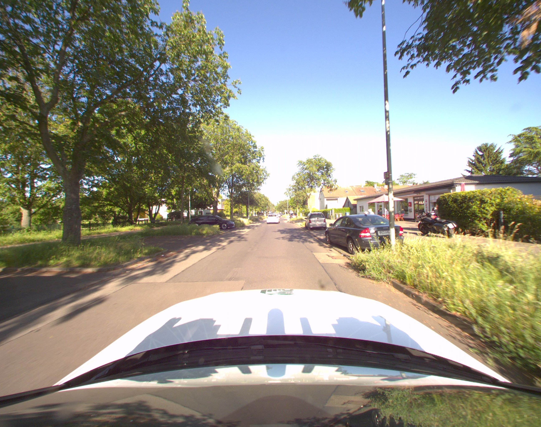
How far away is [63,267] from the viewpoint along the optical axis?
613cm

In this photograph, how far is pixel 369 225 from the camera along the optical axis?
275 inches

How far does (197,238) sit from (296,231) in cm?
775

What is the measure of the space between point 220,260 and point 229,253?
3.09 feet

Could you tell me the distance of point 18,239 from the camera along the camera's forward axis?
1162 centimetres

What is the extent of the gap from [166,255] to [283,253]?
4.82 metres

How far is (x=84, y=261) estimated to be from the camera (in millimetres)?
6399

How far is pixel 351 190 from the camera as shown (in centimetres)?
6338

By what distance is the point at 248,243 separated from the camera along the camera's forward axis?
1082cm

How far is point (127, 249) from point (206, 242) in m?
4.00

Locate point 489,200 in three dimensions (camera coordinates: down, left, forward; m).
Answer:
(-0.53, -9.48, 8.93)

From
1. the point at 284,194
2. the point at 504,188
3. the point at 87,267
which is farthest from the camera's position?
the point at 284,194

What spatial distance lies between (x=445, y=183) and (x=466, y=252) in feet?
56.1

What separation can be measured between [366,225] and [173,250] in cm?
818

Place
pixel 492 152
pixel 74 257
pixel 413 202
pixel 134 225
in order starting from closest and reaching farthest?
pixel 74 257 < pixel 413 202 < pixel 134 225 < pixel 492 152

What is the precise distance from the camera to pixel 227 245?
10046 millimetres

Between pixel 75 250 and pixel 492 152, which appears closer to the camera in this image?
pixel 75 250

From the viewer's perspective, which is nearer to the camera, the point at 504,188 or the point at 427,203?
the point at 504,188

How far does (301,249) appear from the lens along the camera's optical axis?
28.5 feet

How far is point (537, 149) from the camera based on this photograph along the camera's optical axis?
31.3 m

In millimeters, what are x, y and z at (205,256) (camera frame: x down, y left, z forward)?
(1667, 2625, 7716)

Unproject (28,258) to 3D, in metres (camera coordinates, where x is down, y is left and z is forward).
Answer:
(1.47, 7.97, 6.58)

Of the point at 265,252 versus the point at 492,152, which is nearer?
the point at 265,252
